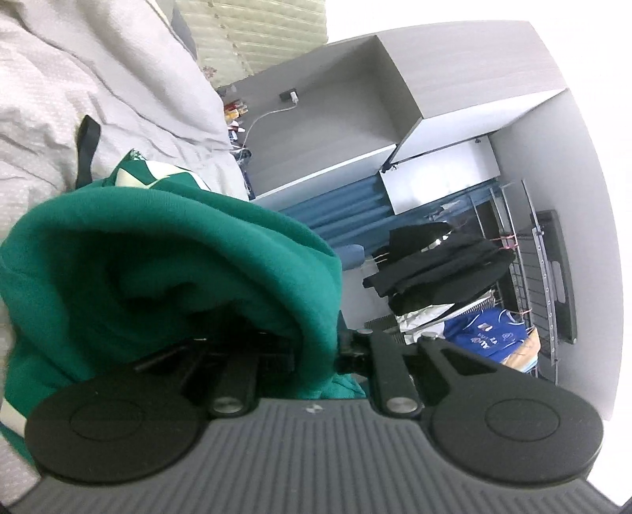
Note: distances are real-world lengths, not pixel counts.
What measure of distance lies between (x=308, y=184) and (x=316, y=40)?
2.849ft

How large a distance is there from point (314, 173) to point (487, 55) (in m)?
1.17

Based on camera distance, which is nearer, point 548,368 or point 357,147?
point 357,147

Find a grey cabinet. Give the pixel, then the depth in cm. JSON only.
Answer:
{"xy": [395, 99], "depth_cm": 129.6}

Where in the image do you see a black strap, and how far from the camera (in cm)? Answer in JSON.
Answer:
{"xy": [87, 146], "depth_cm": 21.8}

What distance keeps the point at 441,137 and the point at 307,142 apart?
31.54 inches

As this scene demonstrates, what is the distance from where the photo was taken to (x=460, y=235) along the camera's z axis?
62.90 inches

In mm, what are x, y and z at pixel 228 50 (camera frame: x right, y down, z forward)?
(-317, -714, 851)

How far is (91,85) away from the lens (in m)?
0.25

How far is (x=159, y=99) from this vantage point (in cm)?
44.3

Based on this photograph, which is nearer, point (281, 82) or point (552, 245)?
point (281, 82)

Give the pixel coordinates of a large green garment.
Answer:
[158,257]

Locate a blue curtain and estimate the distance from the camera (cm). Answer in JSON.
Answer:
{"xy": [340, 214], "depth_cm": 239.2}

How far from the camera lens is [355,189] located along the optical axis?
2.36 meters

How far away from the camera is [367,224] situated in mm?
2346

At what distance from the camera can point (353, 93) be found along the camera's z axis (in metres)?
1.50

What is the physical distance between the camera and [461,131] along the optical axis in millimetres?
1575

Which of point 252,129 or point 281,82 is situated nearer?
point 281,82

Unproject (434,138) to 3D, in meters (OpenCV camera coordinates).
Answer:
(0.688, -0.650, 1.557)

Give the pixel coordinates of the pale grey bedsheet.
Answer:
(59, 79)

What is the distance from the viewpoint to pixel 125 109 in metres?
0.36

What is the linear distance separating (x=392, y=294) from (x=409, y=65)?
1233 millimetres
